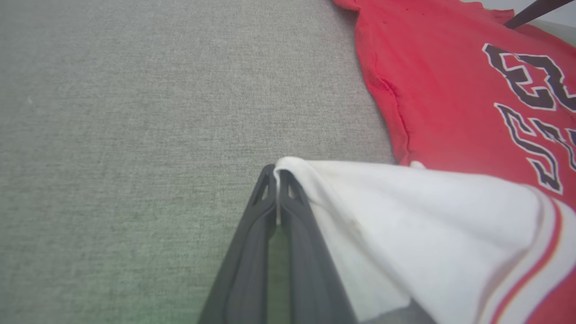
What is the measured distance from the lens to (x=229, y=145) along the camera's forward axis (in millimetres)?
121

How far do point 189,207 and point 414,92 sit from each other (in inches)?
6.19

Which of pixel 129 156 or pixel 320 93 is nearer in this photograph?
pixel 129 156

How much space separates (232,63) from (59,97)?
0.108 m

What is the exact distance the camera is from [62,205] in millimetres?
96

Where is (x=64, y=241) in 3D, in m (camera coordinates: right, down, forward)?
(-0.097, 0.038, 0.090)

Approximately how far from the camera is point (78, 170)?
0.105m

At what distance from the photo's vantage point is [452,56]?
183 millimetres

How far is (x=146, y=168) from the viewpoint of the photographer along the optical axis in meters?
0.109

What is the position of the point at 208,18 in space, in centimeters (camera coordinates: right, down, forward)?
(-6.7, -11.6, 18.4)

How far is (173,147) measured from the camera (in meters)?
0.117

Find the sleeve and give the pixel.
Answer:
(418, 216)

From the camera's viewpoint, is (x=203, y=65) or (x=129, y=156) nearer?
(x=129, y=156)

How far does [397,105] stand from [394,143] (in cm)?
2.7

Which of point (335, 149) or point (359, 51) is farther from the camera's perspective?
point (359, 51)

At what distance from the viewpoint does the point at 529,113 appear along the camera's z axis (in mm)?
161

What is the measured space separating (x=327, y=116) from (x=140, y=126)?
10.9 centimetres

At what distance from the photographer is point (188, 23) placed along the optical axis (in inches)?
6.97
